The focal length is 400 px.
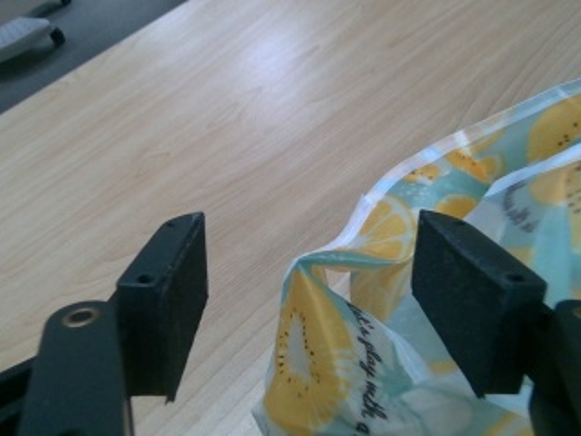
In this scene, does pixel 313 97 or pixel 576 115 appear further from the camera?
pixel 313 97

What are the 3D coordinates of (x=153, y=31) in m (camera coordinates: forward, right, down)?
(0.420, -0.150, -0.203)

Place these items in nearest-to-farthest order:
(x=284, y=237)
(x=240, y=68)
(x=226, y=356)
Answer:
1. (x=226, y=356)
2. (x=284, y=237)
3. (x=240, y=68)

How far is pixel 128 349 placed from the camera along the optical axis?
7.1 centimetres

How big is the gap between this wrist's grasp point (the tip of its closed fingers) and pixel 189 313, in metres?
0.040

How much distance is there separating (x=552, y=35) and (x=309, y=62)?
19.7 centimetres

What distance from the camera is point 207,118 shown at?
33.0cm

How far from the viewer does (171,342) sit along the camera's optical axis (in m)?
0.074

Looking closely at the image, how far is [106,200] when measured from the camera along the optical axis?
0.296 meters

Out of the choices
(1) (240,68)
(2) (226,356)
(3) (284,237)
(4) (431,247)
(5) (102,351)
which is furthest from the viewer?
(1) (240,68)

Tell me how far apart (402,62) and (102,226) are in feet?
0.901

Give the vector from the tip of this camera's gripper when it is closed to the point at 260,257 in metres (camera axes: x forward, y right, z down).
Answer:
(0.139, -0.023, 0.017)

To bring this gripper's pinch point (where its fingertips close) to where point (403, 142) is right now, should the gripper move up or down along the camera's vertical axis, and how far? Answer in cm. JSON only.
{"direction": "up", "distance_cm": 6.2}

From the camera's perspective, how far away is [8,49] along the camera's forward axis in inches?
56.69

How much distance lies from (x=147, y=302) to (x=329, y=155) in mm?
237

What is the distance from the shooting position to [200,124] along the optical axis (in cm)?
32.8

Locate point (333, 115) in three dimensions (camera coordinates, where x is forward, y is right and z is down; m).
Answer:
(0.312, 0.033, -0.081)

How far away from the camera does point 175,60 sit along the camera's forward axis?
0.385 metres

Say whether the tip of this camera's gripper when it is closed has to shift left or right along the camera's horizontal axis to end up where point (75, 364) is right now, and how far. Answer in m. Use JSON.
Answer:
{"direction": "left", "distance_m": 0.034}

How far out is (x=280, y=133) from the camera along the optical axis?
0.310 m

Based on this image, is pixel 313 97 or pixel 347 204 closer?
pixel 347 204

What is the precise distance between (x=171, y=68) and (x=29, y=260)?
218mm

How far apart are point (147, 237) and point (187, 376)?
0.103 metres

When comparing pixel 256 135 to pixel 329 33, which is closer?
pixel 256 135

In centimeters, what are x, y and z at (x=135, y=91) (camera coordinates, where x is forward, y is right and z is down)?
(36.6, -14.8, -12.0)

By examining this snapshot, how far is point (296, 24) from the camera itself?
0.388 meters

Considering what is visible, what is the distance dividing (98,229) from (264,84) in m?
0.183
